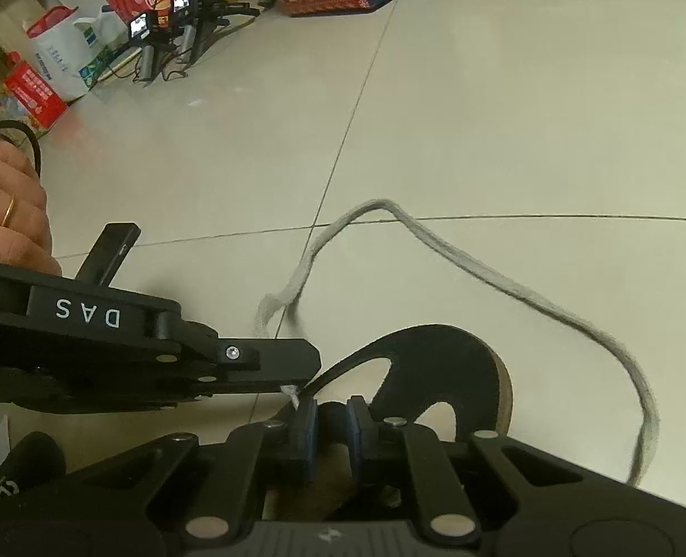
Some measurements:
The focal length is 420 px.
dist the point at [625, 297] to the point at [528, 494], in millimeters?

195 millimetres

Estimate how far from the lens the point at [100, 19] is. (in millimeters)

1165 millimetres

Is the point at [5, 421] farther from the camera than the point at [242, 68]?

no

How far away from the viewer does the point at [625, 249] sit, in millimeters?

216 millimetres

Of the point at [545, 477] and the point at [625, 297], which sits deeper in the scene?

the point at [625, 297]

